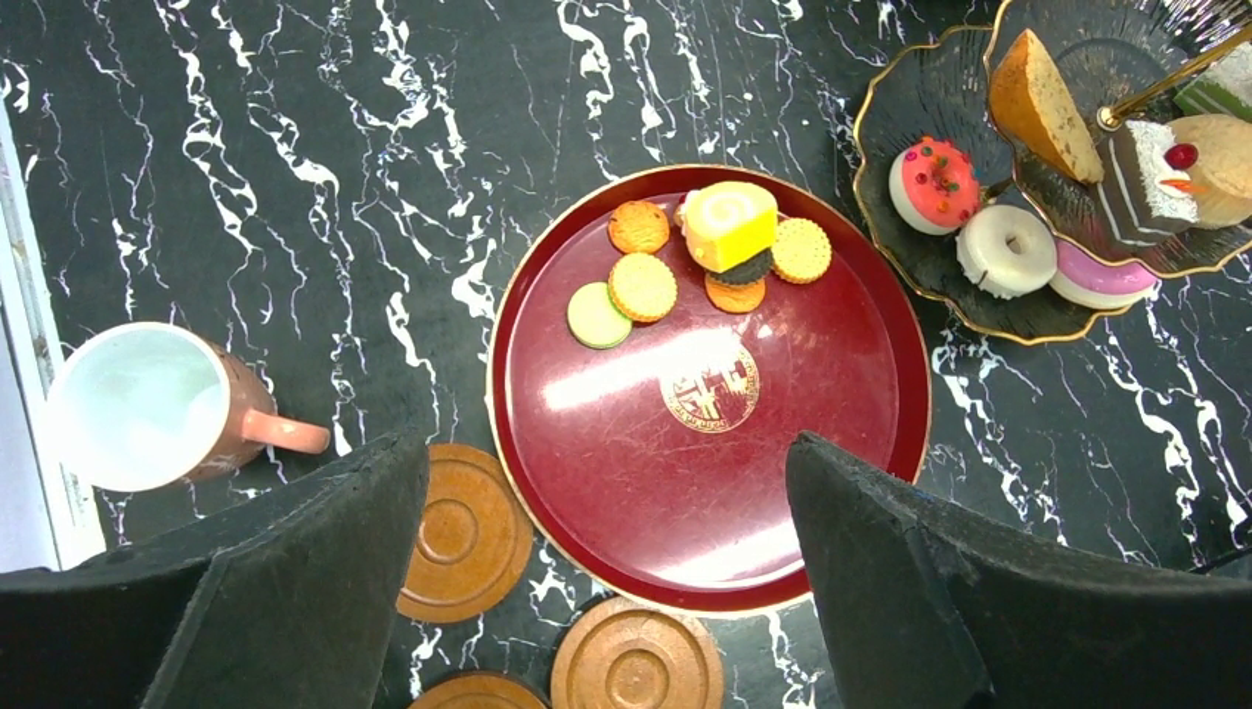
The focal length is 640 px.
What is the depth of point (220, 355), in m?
0.32
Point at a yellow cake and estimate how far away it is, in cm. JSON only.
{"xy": [1037, 114], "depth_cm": 31.5}
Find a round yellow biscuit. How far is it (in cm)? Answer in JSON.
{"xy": [641, 276], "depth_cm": 43.3}
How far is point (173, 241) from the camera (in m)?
0.42
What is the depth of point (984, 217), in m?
0.46
